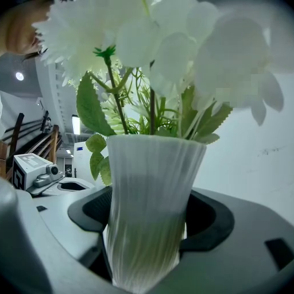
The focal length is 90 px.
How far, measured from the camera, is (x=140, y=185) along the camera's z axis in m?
0.070

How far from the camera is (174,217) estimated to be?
0.243ft

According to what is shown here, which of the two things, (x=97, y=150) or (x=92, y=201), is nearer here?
(x=92, y=201)

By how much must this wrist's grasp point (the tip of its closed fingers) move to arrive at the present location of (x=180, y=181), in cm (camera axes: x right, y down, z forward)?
(3.2, -2.0, -3.5)

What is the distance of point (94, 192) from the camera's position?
0.078 metres

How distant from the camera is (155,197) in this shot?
7.0cm

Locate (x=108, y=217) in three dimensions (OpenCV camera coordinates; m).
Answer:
(-0.044, 0.080, 0.079)

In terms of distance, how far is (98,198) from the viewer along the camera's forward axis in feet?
0.233

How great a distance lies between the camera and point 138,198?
0.071 meters

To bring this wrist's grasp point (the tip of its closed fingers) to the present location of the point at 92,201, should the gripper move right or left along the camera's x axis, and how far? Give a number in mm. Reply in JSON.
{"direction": "left", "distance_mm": 46}

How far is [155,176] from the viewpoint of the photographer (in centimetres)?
6.9

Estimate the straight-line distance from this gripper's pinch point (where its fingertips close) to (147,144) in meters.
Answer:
0.067

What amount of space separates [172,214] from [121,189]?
0.057 metres

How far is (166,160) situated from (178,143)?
0.056 ft

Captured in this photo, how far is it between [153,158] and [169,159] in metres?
0.013

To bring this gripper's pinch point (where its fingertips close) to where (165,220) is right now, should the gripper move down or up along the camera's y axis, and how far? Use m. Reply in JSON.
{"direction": "down", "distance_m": 0.024}

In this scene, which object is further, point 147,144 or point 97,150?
point 97,150

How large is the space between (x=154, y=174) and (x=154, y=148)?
21 millimetres

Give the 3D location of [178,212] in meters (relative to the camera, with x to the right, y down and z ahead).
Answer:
(0.032, 0.069, 0.075)

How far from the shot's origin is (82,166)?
272.8 cm

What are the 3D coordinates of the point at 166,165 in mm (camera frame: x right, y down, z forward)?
(15, 15, 68)

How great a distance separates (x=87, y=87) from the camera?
6.6 cm

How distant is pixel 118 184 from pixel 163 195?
4.2cm

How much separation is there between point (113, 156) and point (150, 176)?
1.51 inches
